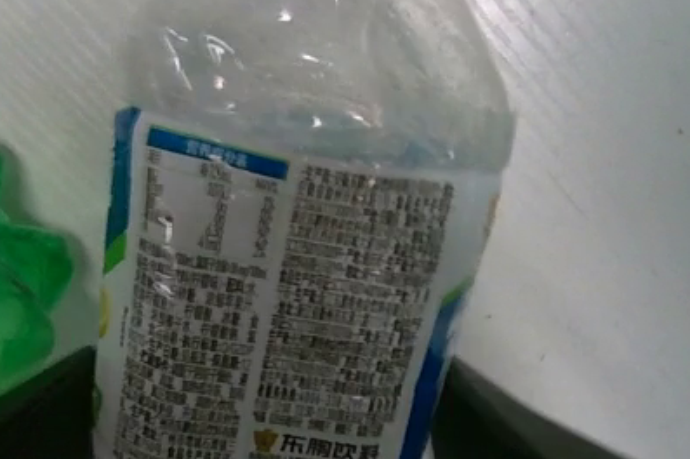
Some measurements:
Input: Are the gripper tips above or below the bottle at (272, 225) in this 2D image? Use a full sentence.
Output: In the 2D image, the gripper tips are below the bottle at (272, 225).
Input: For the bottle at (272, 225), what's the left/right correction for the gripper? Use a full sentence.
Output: For the fingers to line up with the bottle at (272, 225), the hand should shift 0.003m right.
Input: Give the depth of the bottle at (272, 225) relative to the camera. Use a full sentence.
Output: From the lens, the bottle at (272, 225) is about 0.104m away.
